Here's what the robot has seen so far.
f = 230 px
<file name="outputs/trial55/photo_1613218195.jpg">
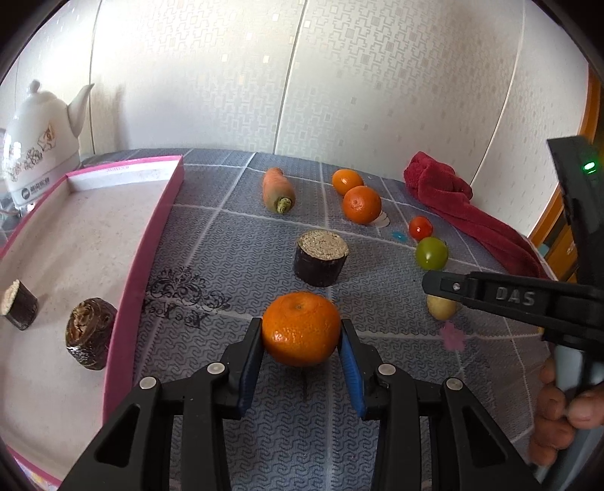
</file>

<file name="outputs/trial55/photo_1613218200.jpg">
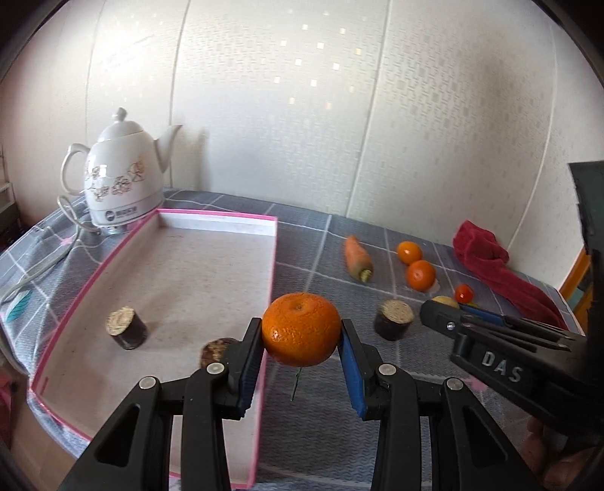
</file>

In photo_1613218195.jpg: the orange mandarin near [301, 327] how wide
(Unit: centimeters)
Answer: Somewhere near 3.7 centimeters.
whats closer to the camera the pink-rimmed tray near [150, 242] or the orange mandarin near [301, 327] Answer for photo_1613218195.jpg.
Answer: Pretty sure it's the orange mandarin.
